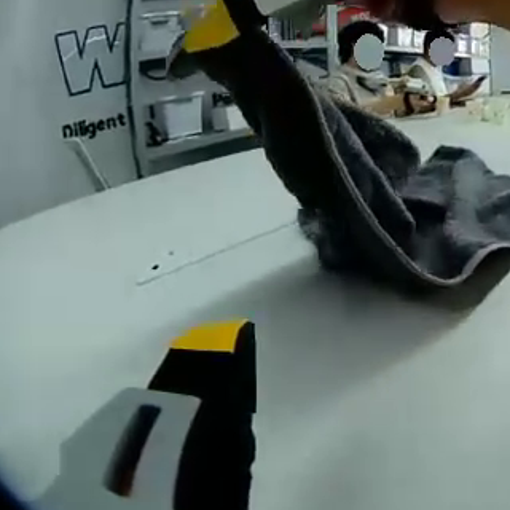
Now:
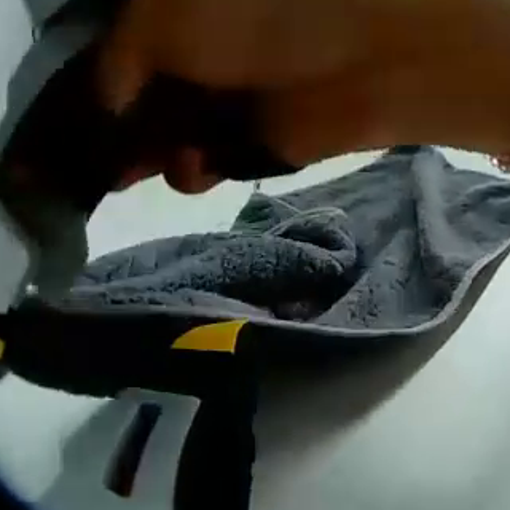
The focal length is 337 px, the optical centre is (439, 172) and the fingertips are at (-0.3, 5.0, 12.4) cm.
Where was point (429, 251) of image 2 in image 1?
[451, 236]
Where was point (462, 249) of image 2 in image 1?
[482, 237]
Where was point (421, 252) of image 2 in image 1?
[444, 238]
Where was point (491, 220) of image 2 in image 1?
out of view
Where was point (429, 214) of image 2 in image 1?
[461, 211]
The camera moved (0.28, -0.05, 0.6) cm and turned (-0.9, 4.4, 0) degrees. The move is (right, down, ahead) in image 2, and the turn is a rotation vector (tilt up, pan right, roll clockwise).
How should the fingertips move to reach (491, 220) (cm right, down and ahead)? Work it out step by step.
Same point in image 1: out of view, so can't triangulate
Depth: about 37.4 cm
Right of the camera: about 5.9 cm
Down from the camera: about 5.5 cm
From the fingertips = (right, down, depth) - fingertips = (5.9, 5.5, 37.4) - (-0.3, 5.0, 12.4) = (6.2, 0.5, 25.0) cm
Would the fingertips close on that exact spot? no
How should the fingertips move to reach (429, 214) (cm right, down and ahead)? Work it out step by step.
Same point in image 1: (461, 211)
Lens distortion: small
Corrected for the turn = (461, 211) rotated by (0.9, -4.4, 0) degrees = (435, 206)
Parallax in y = 206 - 214 = -8 px, too small to triangulate
Depth: about 37.5 cm
Right of the camera = (x - centre x) * depth / focal length = (429 - 439) * 37.5 / 337 = -1.1 cm
Down from the camera = (y - centre y) * depth / focal length = (214 - 172) * 37.5 / 337 = 4.7 cm
From the fingertips = (right, down, depth) - fingertips = (-1.1, 4.7, 37.5) - (-0.3, 5.0, 12.4) = (-0.8, -0.3, 25.1) cm
Would the fingertips close on that exact spot? no
